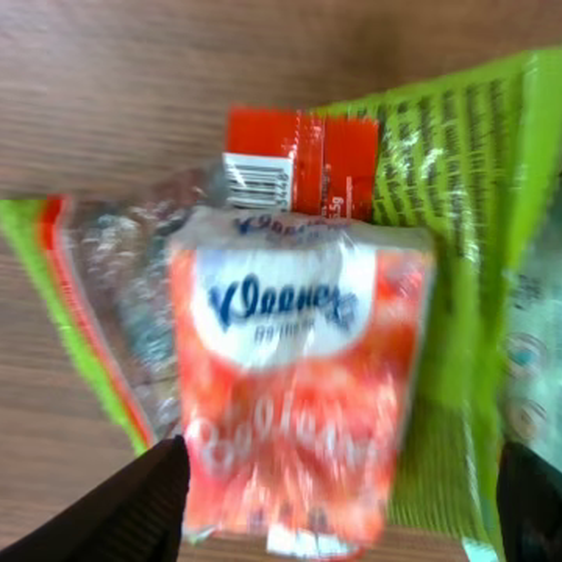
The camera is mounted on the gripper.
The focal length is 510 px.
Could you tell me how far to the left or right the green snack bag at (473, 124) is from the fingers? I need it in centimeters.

Right 2.7 cm.

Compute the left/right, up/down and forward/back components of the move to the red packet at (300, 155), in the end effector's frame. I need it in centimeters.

Left 0.9 cm / up 5.0 cm / forward 3.7 cm.

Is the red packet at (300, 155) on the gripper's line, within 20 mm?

No.

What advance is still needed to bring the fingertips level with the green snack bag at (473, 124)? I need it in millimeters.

36 mm.

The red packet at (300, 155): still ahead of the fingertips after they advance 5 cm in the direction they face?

No.

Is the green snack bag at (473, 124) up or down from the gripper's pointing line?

Up.

